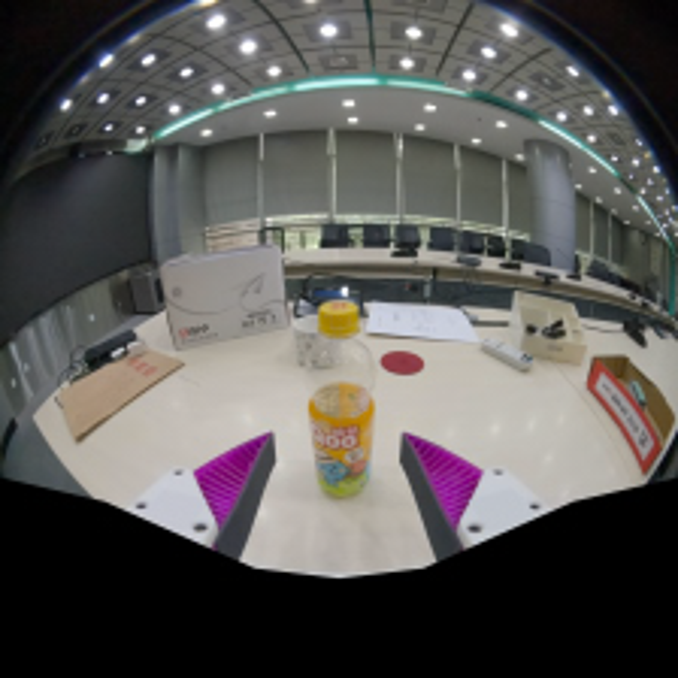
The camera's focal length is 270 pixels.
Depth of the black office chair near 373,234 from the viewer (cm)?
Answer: 485 cm.
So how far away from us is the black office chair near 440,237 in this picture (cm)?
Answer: 464 cm.
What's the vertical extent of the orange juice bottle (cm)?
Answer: 21 cm.
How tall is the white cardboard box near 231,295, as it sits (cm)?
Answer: 22 cm.
